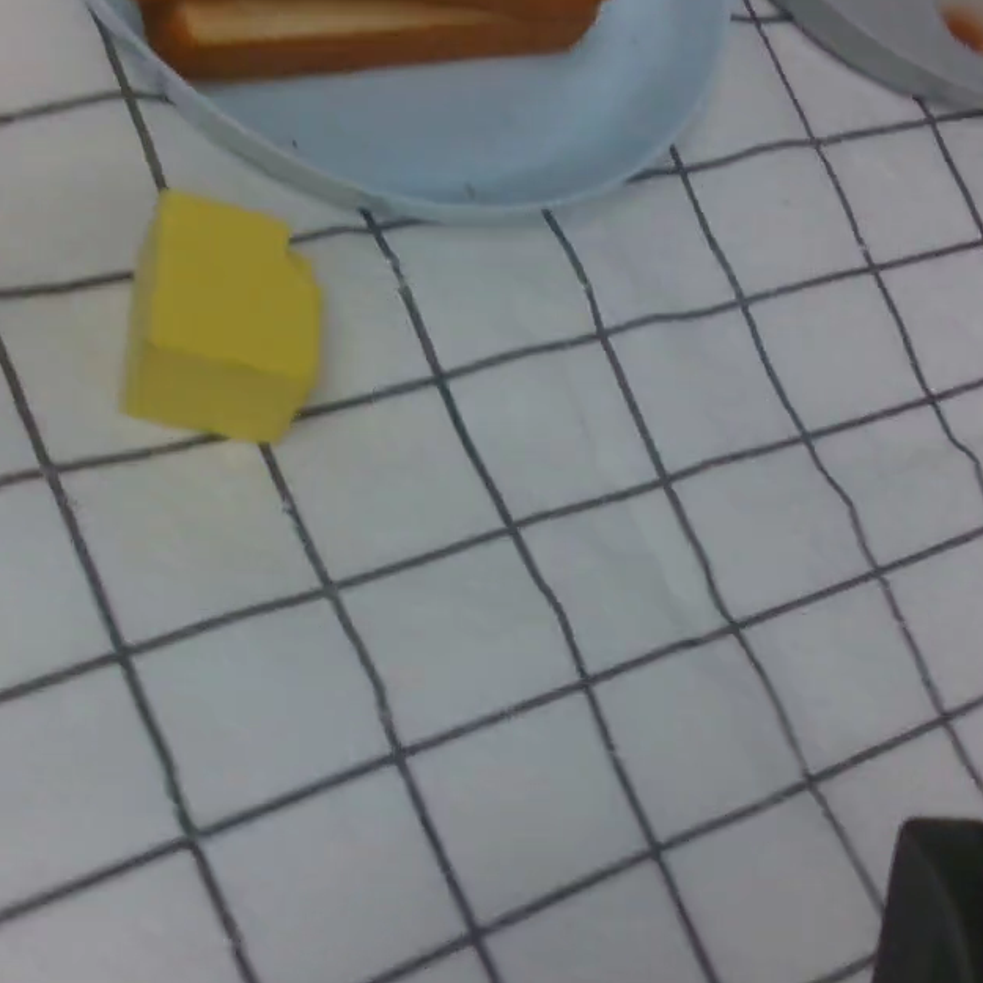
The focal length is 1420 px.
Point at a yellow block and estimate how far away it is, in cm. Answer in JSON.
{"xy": [224, 318], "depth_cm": 28.6}
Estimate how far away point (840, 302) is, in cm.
39.3
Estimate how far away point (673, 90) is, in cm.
38.9
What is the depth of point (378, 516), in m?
0.323
